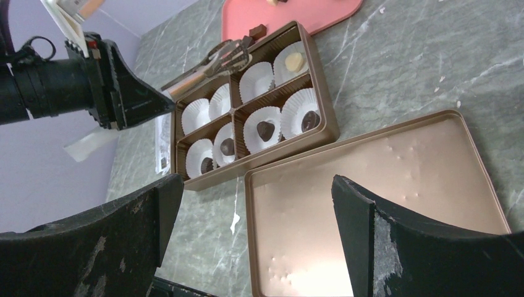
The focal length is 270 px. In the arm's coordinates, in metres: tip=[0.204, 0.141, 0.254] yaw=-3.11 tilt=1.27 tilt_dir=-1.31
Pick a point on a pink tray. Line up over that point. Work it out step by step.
Pink tray: at (317, 13)
Spot straight below the gripper: (379, 212)
Gap right in the image ~ -0.062 m
Gap up in the image ~ 0.346 m
Image right, in the arm's axes = (cos(yaw), sin(yaw)) = (cos(-3.11), sin(-3.11)) = (-1.000, -0.032)
Image up, in the arm's axes = (-sin(yaw), cos(yaw)) = (0.032, -1.000)
Move = gap right * image right + gap up * image up = -0.062 * (-1.000, -0.032) + 0.346 * (0.032, -1.000) = (0.073, -0.344) m
Target = tip + move = (0.204, 0.141) + (0.073, -0.344) = (0.277, -0.203) m
Length of the move = sqrt(0.073**2 + (-0.344)**2) = 0.352 m
Lined up already (within 0.02 m)? 0.352 >= 0.02, so no
